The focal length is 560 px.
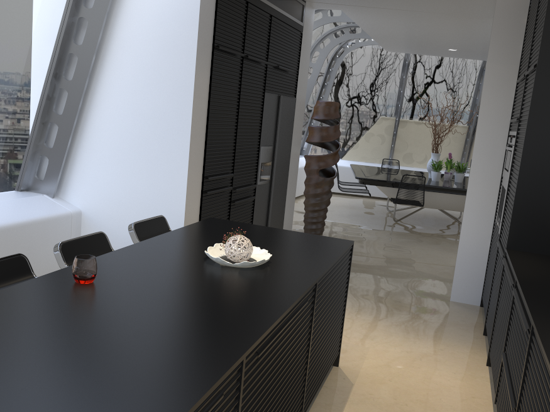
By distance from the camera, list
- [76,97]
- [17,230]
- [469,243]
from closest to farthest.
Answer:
[17,230] < [76,97] < [469,243]

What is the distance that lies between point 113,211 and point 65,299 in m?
2.66

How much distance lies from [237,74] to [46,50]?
157cm

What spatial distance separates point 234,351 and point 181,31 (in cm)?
311

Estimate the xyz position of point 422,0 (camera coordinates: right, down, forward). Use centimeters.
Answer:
(153, -213, 572)

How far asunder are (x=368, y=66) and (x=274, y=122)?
6058 mm

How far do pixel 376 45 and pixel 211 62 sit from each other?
7.31m

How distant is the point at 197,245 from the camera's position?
10.0 feet

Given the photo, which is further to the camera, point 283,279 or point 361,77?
point 361,77

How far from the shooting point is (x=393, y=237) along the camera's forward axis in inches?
318

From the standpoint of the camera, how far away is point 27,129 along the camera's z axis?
457 centimetres

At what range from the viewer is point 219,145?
189 inches

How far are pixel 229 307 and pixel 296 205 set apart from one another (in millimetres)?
7864

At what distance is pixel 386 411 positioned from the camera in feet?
10.4

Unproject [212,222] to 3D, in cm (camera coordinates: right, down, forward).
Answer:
(-42, 11, 371)

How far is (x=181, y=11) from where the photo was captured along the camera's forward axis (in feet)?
13.9

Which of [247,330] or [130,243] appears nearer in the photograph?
[247,330]

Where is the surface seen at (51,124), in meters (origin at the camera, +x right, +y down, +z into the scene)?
(-1.90, -0.69, 4.77)

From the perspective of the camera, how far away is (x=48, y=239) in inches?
174

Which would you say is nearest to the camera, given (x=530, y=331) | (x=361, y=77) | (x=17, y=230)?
(x=530, y=331)

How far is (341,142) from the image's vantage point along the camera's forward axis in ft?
40.0

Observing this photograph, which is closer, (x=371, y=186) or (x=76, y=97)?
(x=76, y=97)

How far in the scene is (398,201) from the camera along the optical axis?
27.8ft
